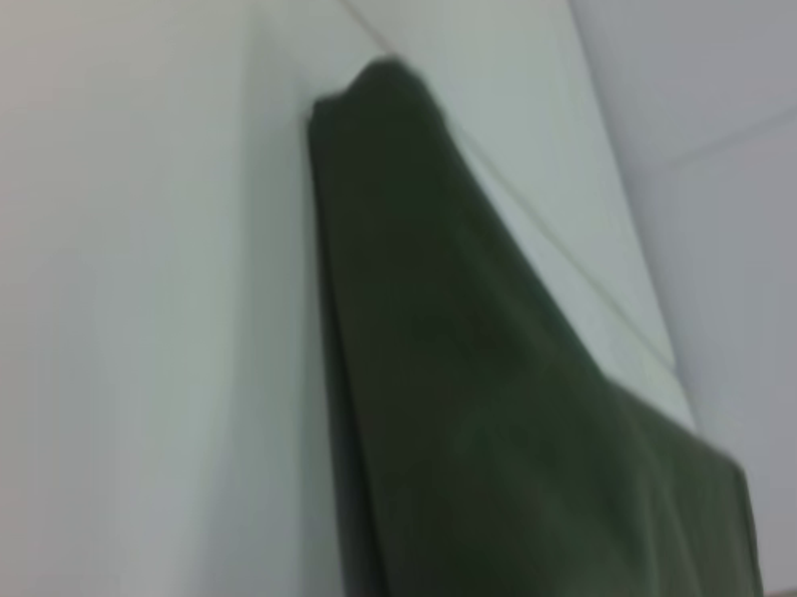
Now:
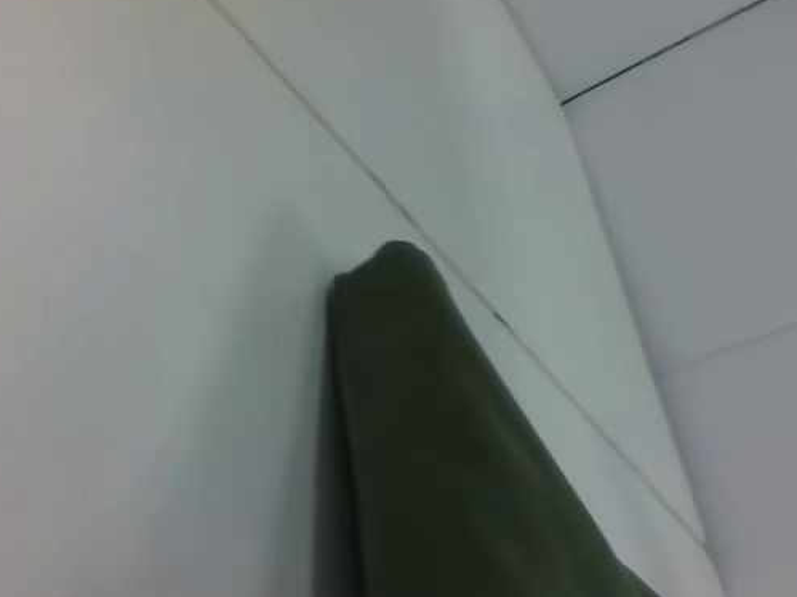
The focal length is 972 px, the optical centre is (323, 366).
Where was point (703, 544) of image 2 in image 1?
[673, 368]
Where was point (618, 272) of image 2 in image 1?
[587, 70]
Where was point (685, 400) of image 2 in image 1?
[658, 212]
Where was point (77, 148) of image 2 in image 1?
out of view
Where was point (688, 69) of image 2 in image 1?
out of view
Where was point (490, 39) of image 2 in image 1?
out of view
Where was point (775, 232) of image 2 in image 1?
[763, 14]
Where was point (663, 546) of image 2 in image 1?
[627, 371]
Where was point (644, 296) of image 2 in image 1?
[615, 97]
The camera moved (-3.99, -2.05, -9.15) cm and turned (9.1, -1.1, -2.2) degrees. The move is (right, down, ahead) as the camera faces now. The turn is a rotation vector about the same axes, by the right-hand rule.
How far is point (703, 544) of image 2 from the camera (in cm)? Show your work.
Same point in image 1: (673, 368)
Lens distortion: small
Without the rotation = (673, 368) rotated by (-9.1, 1.1, 2.2) degrees = (696, 538)
Disparity in x = 696 - 703 = -7 px, too small to triangulate
Depth ~ 87.4 cm
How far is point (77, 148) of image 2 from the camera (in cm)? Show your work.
Same point in image 1: out of view, so can't triangulate
Depth ~ 24.0 cm
